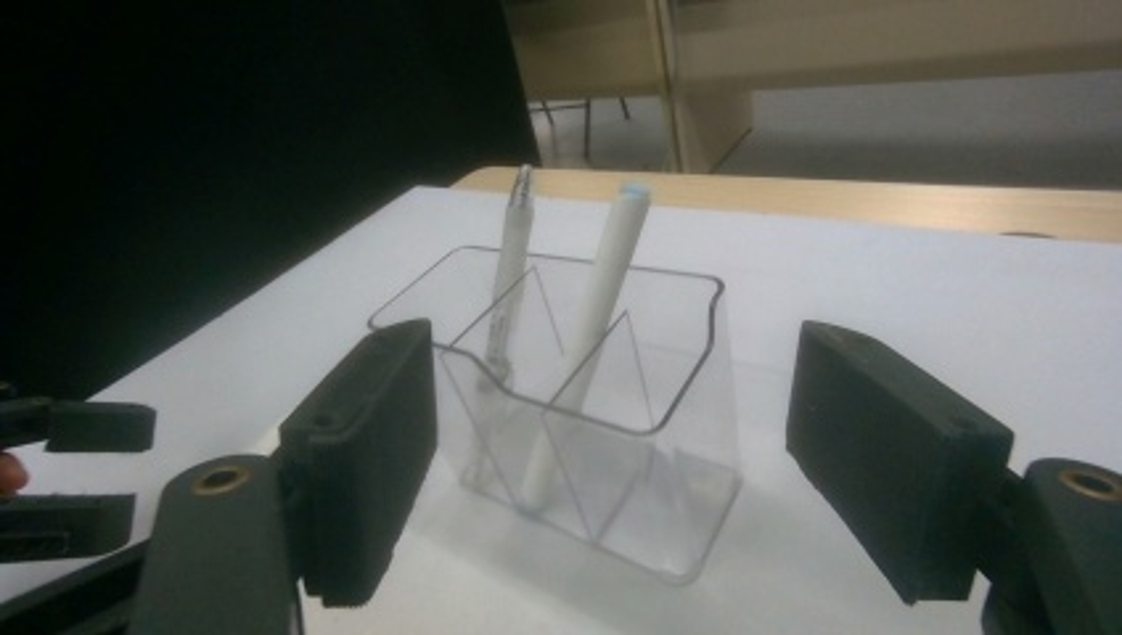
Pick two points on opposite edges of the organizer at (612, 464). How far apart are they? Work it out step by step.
True size ≈ 11.4 cm
Edges: (541, 519), (573, 259)
Apparent size = √((573 - 541)² + (519 - 259)²) = 262 px
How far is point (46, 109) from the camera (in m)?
0.959
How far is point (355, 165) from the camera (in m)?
1.402
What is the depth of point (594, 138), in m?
2.563
